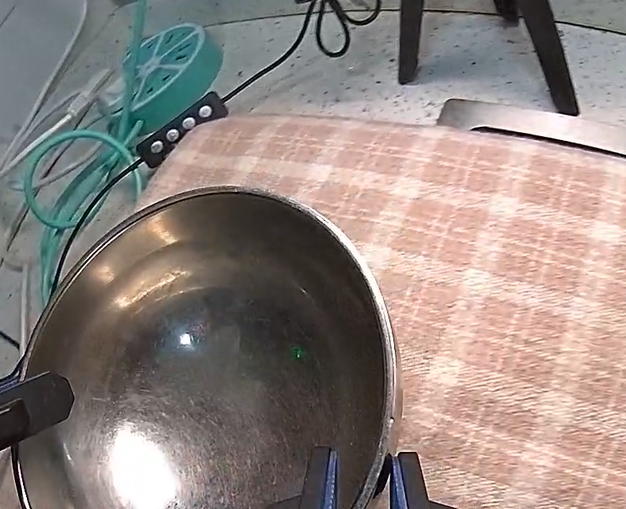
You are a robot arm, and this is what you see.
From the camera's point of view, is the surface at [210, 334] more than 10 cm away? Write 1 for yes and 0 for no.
1
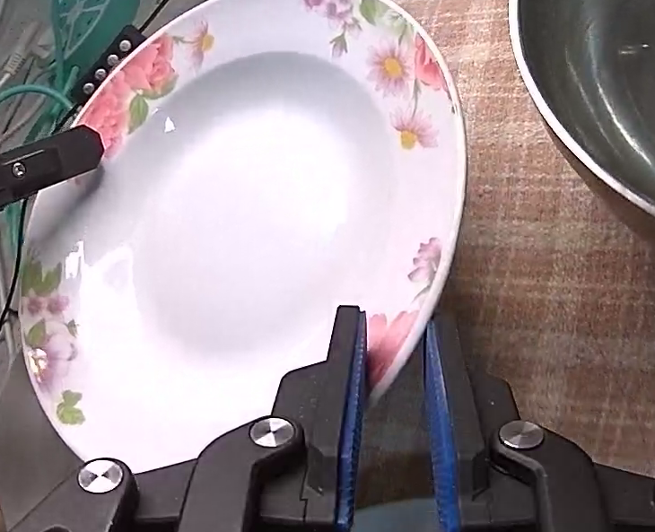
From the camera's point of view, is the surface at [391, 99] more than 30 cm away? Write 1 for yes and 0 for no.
0
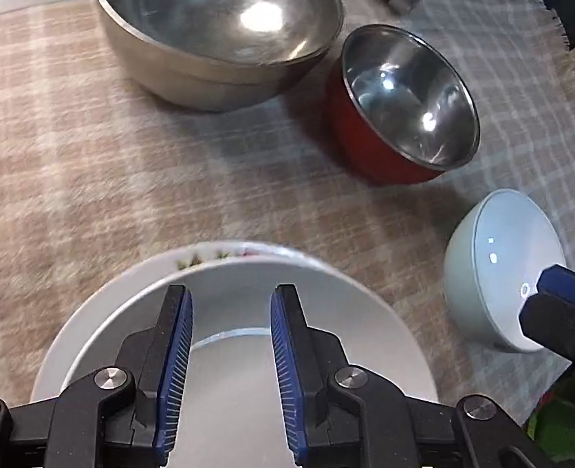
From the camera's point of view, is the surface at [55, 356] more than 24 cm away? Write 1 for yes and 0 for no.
0
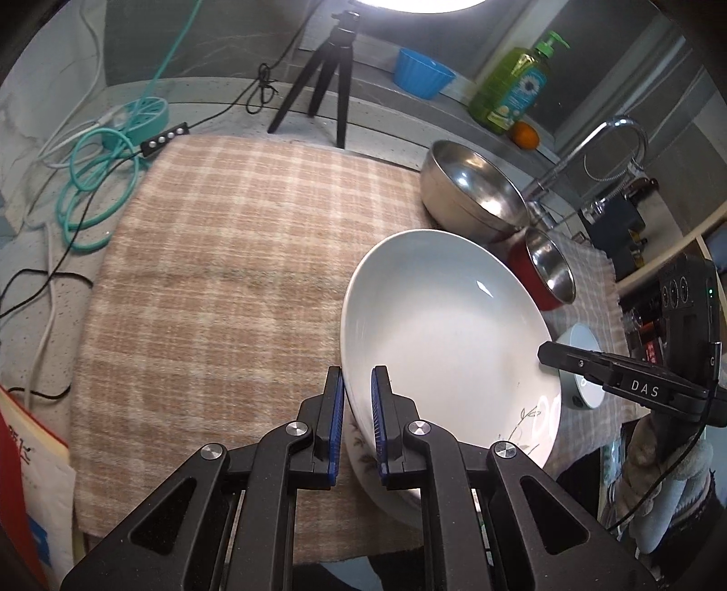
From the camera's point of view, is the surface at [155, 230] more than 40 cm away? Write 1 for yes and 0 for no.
0
